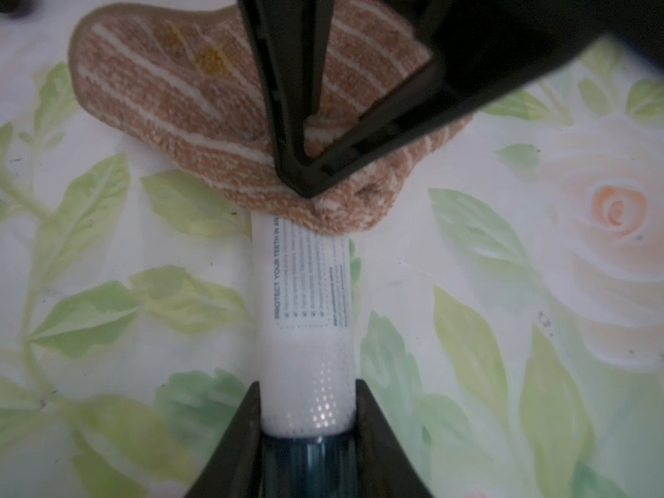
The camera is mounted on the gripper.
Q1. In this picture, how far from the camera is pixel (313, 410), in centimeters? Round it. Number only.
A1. 8

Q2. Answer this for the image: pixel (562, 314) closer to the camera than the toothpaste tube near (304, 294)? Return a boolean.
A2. false

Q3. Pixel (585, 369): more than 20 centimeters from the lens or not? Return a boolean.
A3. false

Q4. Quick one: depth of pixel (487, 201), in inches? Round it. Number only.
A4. 5

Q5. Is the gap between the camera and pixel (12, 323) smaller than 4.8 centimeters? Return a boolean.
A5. false

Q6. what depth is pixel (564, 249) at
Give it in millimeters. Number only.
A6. 132

